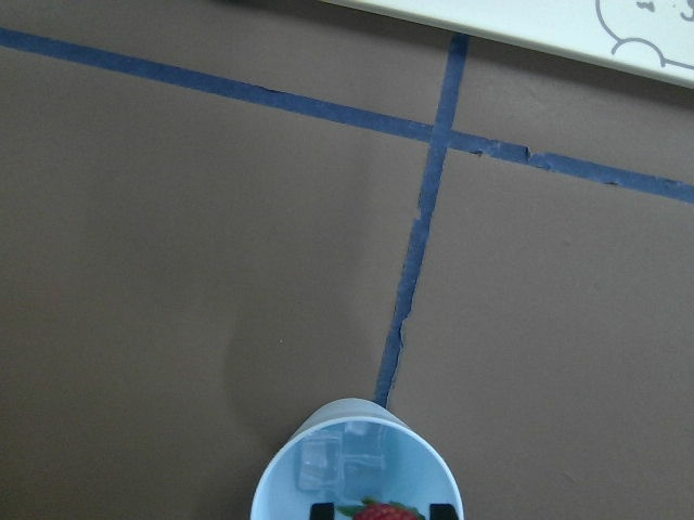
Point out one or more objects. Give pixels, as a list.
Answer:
- strawberry [376, 509]

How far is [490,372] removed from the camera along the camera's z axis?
0.27m

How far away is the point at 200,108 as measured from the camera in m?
0.27

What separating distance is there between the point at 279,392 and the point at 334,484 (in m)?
0.05

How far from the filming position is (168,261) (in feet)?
0.88

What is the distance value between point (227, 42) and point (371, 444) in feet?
0.75

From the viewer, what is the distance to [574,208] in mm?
274

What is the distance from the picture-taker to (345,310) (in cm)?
26.8

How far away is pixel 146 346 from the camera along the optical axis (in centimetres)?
26.4

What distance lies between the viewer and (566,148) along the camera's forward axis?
276mm

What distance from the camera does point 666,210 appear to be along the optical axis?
0.904ft

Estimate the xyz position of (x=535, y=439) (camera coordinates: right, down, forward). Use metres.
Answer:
(0.099, 0.093, 0.267)

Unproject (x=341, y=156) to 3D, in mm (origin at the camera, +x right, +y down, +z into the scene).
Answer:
(-4, -58, 272)

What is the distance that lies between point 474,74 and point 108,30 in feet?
0.66

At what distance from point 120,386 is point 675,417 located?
0.29 meters
